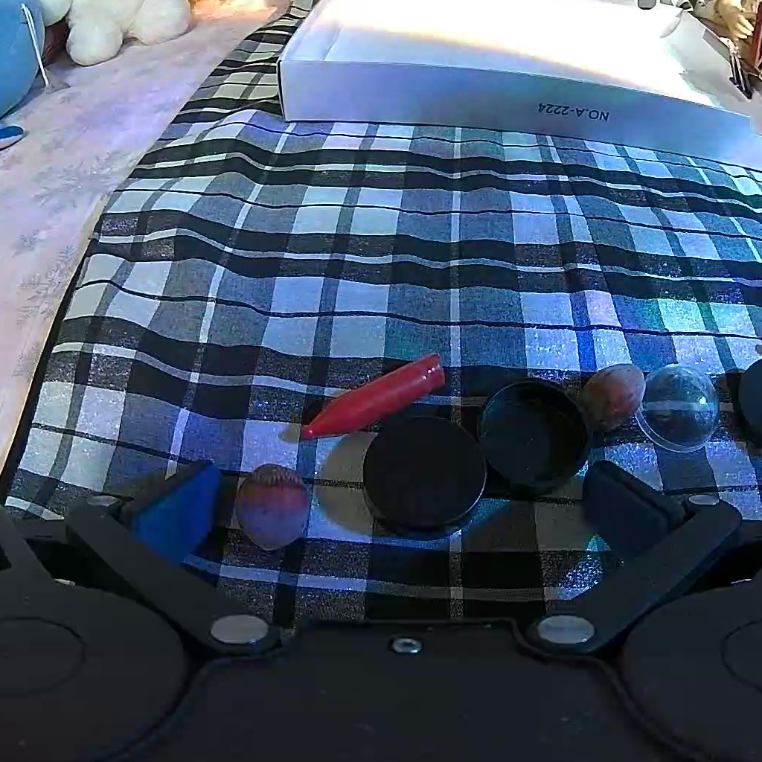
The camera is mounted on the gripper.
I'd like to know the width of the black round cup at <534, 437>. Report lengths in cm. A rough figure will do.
Best guess: 3 centimeters.
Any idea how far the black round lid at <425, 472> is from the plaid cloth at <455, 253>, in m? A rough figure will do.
~0.10 meters
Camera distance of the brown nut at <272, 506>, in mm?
I'd say 137 millimeters.
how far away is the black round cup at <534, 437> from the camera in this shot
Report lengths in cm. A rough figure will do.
Around 15 centimeters.
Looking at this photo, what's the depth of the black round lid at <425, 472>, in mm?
That's 144 millimeters.
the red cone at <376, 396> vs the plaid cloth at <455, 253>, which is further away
The plaid cloth is further.
